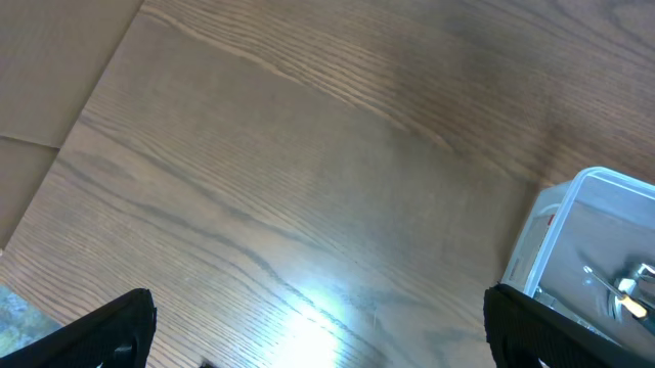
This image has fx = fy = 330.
Quick one: depth of the spot at pixel (379, 200)?
Answer: Roughly 42.3 cm
How far does the camera sit from the spot at pixel (539, 125)?
Answer: Roughly 40.9 cm
Estimate how far from the lens the spot at pixel (336, 286) is.
Answer: Roughly 41.6 cm
Please report the distance between the lens and the spot at pixel (321, 292).
Answer: Roughly 41.7 cm
Estimate the distance between the camera and the spot at pixel (225, 158).
Answer: Roughly 45.8 cm
In this picture, how far from the camera is the spot at pixel (449, 46)?
Answer: Roughly 43.8 cm
